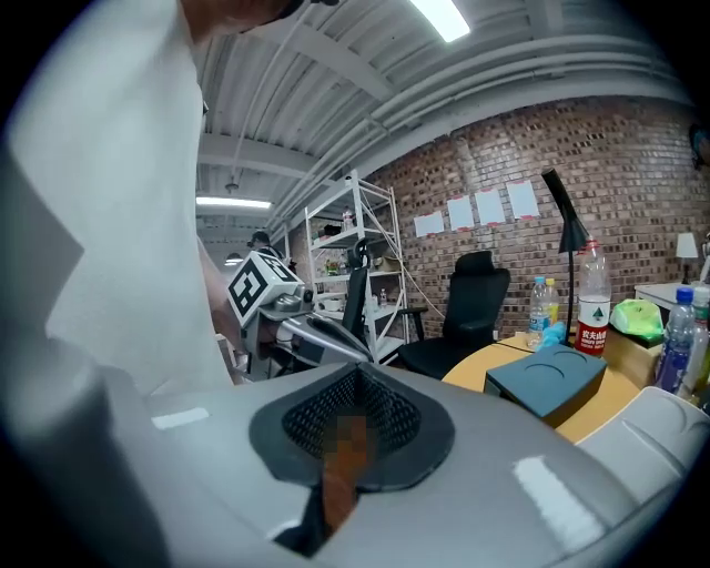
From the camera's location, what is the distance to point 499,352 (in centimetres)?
39.8

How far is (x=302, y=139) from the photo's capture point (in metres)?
1.72

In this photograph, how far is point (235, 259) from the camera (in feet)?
11.80

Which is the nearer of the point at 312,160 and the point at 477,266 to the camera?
the point at 477,266

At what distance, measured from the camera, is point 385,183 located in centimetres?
174.9

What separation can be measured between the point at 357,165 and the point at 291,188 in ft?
4.72

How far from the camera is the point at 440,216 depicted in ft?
4.54

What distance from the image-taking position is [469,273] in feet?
3.50

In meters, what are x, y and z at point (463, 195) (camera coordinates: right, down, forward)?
(0.919, -0.768, 1.209)

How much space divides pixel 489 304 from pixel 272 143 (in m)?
2.87

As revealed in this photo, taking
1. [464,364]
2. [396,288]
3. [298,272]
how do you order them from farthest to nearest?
1. [298,272]
2. [396,288]
3. [464,364]

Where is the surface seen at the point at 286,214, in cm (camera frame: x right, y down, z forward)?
(-139.3, -139.8, 306.8)

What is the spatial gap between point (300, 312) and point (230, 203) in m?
2.88

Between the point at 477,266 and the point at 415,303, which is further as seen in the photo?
the point at 415,303

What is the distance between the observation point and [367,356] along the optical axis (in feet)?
0.57

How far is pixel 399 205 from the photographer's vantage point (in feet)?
5.46

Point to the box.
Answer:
[548,384]

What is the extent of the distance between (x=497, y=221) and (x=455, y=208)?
1.235ft
